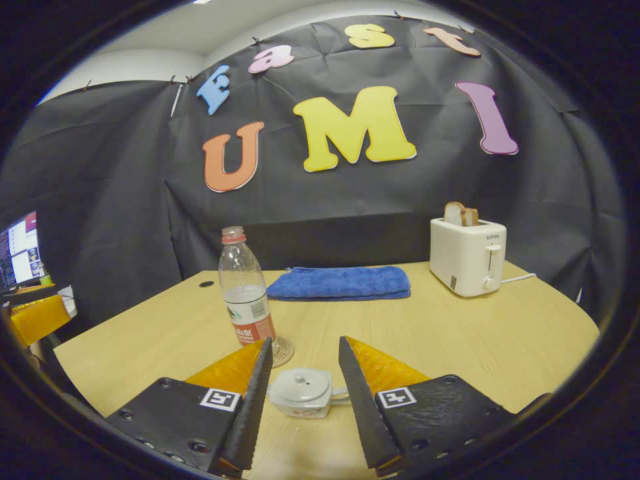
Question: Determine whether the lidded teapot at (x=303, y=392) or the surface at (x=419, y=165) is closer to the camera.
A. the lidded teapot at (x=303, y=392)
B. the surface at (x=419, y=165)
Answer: A. the lidded teapot at (x=303, y=392)

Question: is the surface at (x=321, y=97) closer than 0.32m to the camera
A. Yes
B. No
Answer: B. No

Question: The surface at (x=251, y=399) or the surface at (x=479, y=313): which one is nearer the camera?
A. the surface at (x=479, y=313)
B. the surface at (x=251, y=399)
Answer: B. the surface at (x=251, y=399)

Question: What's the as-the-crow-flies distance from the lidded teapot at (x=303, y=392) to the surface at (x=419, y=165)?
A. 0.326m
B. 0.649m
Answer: B. 0.649m

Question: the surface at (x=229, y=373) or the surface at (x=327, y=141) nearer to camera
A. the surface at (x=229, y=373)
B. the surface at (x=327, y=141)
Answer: A. the surface at (x=229, y=373)

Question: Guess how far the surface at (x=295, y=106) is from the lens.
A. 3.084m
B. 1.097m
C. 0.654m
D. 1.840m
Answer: C. 0.654m

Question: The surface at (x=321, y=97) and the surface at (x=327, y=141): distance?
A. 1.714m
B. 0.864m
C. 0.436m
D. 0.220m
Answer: D. 0.220m

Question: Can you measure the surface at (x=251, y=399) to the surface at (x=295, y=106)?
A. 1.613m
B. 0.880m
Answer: B. 0.880m

